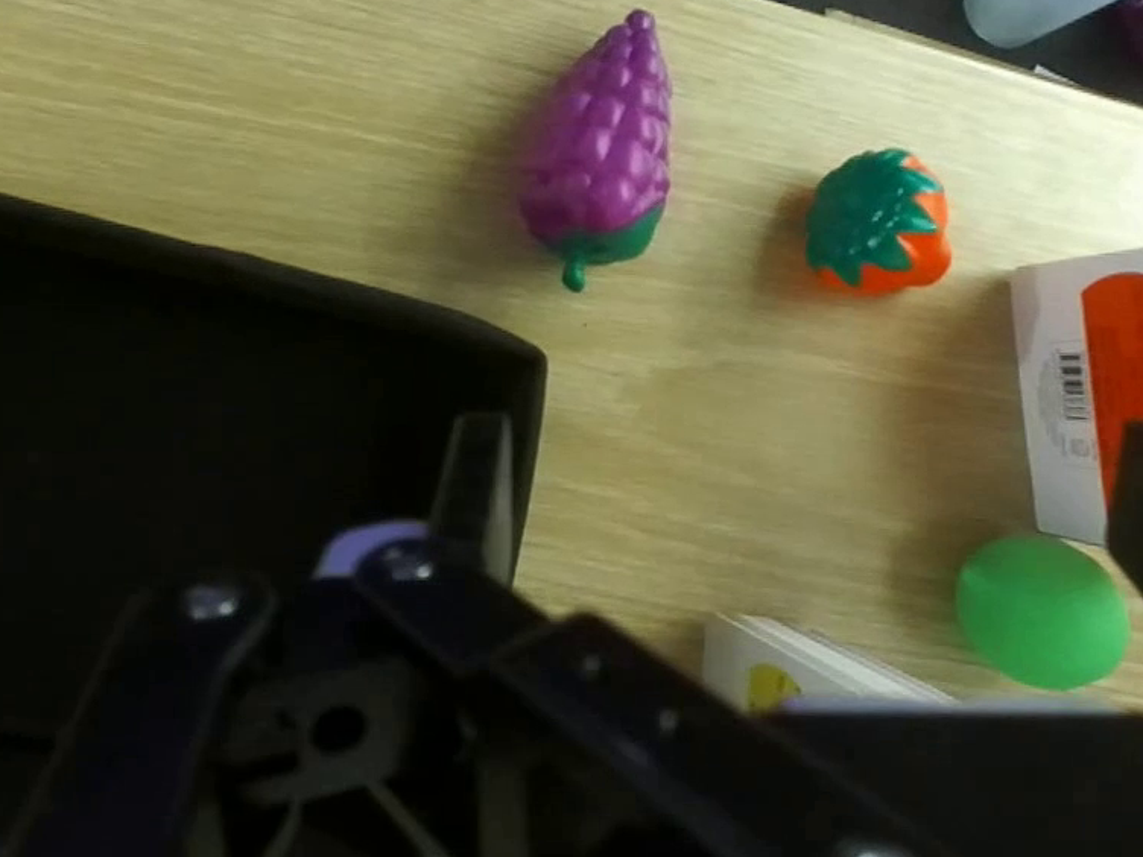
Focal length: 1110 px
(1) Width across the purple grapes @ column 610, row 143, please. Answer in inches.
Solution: Close to 1.6 inches.
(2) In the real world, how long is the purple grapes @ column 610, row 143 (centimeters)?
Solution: Roughly 6.8 centimeters.
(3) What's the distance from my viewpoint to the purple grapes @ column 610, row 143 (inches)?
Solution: The purple grapes @ column 610, row 143 sits about 12.1 inches away.
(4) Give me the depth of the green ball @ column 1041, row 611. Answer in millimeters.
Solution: It's roughly 348 millimeters from the lens.
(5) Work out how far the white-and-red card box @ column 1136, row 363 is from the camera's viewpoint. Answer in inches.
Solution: 13.1 inches or so.
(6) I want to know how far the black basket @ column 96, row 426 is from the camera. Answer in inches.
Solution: Somewhere near 12.0 inches.
